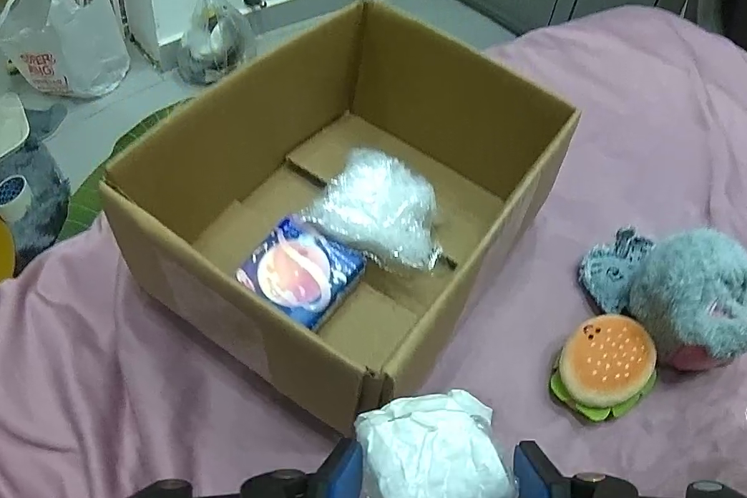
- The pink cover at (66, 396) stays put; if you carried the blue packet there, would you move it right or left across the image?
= left
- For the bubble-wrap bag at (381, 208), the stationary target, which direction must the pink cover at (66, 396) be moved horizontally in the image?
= right
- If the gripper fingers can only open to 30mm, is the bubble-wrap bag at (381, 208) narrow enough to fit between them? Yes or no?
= no
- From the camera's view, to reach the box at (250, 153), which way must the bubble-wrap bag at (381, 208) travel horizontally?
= left
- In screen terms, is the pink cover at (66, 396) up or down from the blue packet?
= down
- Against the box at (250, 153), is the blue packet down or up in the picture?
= down
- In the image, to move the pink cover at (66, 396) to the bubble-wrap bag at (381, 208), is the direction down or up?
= up
